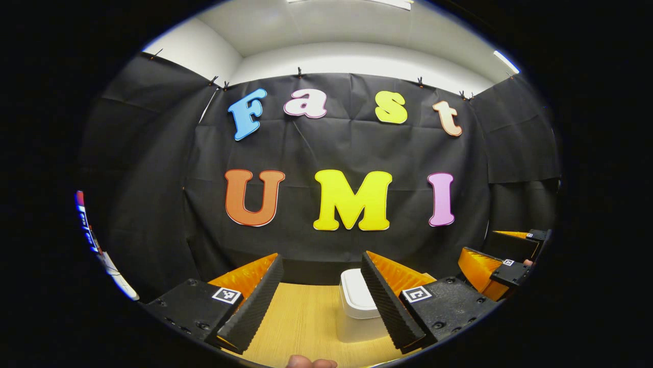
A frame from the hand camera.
[request] What's nearer the camera in this picture, the spot at pixel (x=397, y=125) or the spot at pixel (x=249, y=286)? Reply in plain English.
[reply] It's the spot at pixel (x=249, y=286).
[request] What depth would a depth sensor at the camera report for the spot at pixel (x=235, y=205)? Reply in plain English.
[reply] I'd say 64.7 cm.
[request] Estimate the real-world distance between the spot at pixel (x=235, y=205) and the spot at pixel (x=435, y=185). Reply in plain English.
[reply] Close to 92.7 cm.
[request] How far is the spot at pixel (x=448, y=199) from me, looking through this camera? Reply in plain English.
[reply] The camera is 61.7 cm from the spot at pixel (x=448, y=199).
